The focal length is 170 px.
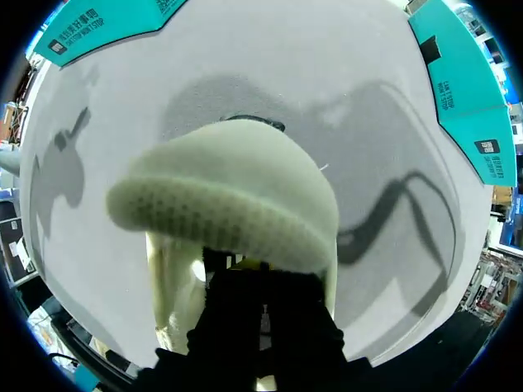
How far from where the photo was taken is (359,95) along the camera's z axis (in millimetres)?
132

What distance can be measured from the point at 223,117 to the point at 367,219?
0.520 ft

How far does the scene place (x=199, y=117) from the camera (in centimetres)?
12.9

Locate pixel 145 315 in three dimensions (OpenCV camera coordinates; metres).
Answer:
(-0.146, 0.152, 0.146)

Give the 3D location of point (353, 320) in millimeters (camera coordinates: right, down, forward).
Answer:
(114, 161, 157)

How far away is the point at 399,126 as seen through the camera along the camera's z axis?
136 mm

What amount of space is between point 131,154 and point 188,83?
0.281 ft

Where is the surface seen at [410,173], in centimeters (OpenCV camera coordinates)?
(16.6, -2.3, 14.2)

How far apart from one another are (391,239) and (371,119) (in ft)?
0.42

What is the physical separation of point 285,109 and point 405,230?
0.18 metres

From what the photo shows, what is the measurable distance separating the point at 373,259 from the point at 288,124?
0.527 ft

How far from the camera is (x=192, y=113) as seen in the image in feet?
0.42

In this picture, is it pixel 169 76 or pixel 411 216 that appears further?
pixel 411 216

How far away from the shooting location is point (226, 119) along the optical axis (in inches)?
5.13

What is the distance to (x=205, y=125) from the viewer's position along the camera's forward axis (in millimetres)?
130

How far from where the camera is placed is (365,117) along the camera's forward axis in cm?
13.4

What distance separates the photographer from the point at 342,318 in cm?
15.5

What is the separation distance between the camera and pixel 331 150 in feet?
0.45

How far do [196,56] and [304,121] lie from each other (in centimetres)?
12.6
